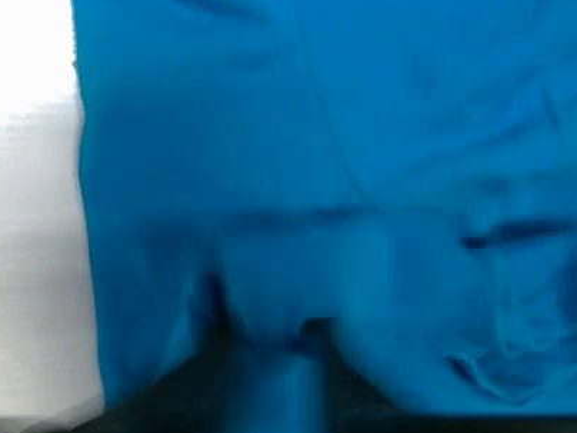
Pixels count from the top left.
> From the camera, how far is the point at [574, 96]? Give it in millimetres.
~227 millimetres.
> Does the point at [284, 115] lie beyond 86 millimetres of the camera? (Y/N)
Y.
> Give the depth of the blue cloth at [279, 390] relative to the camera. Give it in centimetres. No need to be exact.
~18 centimetres.
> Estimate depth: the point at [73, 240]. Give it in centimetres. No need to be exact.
~18 centimetres.
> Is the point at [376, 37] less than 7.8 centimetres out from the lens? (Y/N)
N.
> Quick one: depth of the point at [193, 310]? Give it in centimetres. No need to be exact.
~18 centimetres.
